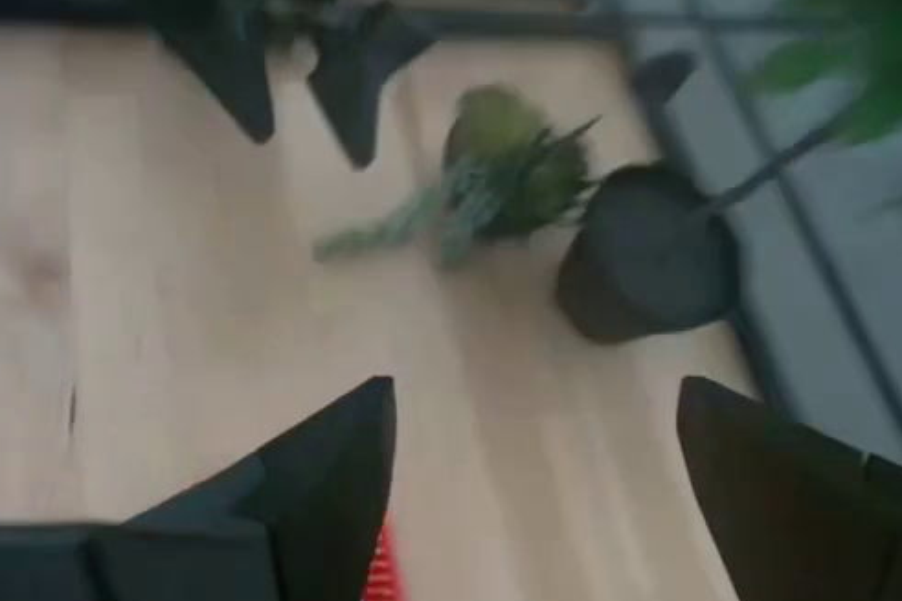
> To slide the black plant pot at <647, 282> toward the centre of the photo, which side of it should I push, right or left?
right
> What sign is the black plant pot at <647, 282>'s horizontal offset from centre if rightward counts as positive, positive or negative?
positive
